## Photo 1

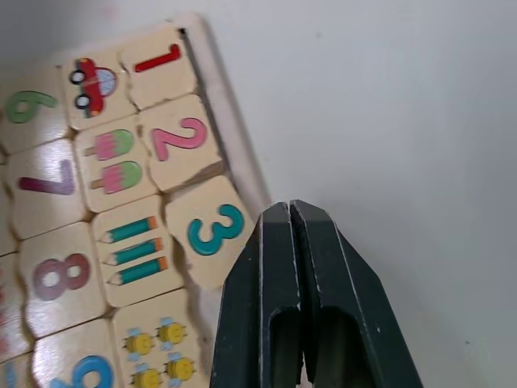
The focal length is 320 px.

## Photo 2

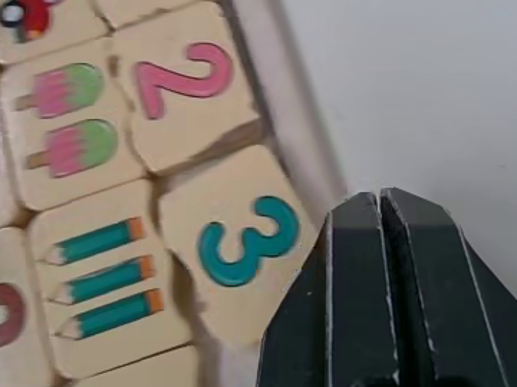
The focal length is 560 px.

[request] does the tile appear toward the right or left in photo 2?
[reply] left
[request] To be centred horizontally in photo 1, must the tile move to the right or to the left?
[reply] right
